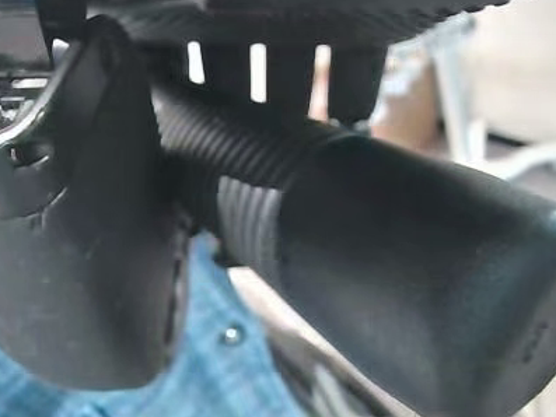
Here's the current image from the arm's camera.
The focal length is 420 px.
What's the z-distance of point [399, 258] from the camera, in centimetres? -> 6.9cm.
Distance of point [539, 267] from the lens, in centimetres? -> 6.5cm.
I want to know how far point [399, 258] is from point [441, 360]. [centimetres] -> 1.6cm.
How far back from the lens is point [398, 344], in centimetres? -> 7.0cm.
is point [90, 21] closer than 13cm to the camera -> Yes.
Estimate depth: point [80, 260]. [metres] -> 0.071m.
